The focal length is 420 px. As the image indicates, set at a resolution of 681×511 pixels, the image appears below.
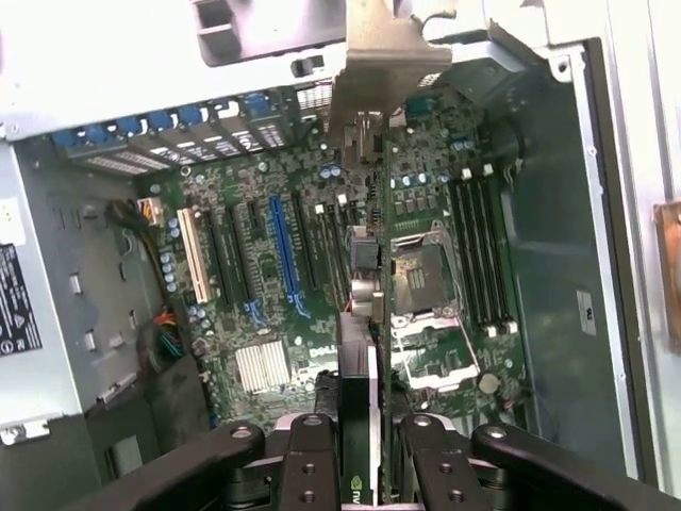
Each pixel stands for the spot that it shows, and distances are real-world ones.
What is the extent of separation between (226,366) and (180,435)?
0.286 ft

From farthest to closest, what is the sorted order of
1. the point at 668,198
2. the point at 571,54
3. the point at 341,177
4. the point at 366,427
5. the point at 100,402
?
1. the point at 668,198
2. the point at 341,177
3. the point at 100,402
4. the point at 571,54
5. the point at 366,427

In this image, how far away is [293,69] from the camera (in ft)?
0.762

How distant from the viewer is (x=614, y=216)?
24.5cm

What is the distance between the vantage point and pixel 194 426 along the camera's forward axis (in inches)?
13.64

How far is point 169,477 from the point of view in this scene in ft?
0.265

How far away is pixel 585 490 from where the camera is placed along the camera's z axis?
0.078 metres

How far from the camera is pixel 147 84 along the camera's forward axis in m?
0.230

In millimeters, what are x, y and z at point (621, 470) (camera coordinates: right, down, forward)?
(182, 135, 267)

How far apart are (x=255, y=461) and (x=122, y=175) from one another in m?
0.334

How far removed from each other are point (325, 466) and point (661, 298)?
478 mm

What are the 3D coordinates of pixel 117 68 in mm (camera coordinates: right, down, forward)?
(-209, -180, 390)

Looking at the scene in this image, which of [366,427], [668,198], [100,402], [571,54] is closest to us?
[366,427]

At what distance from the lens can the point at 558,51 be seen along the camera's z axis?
238 millimetres

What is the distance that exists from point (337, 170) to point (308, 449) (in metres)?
0.312

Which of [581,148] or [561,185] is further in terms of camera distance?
[561,185]

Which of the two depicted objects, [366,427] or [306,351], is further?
[306,351]

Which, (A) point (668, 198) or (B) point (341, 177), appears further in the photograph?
(A) point (668, 198)

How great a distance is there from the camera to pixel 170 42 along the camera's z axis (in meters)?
0.390

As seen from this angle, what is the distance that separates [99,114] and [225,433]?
0.687 feet

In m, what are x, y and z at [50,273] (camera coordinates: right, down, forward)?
(-0.171, 0.008, 0.246)

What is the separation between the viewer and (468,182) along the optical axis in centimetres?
38.5

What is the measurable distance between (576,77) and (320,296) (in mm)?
258
